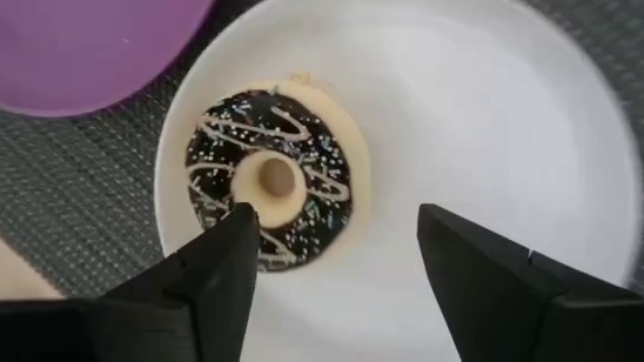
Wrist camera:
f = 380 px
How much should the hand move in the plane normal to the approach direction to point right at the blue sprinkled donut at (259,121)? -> 0.028 meters left, then 0.015 meters up
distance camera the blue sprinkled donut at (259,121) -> around 0.148 meters
